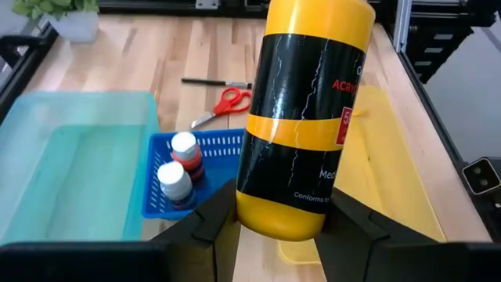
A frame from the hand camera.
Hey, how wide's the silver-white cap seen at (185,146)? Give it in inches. 1.1 in
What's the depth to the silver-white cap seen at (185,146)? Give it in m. 0.281 m
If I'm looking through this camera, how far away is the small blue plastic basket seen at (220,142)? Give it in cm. 36.2 cm
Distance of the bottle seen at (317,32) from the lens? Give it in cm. 6.9 cm
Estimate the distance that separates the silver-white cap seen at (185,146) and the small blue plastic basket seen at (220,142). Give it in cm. 8.6 cm
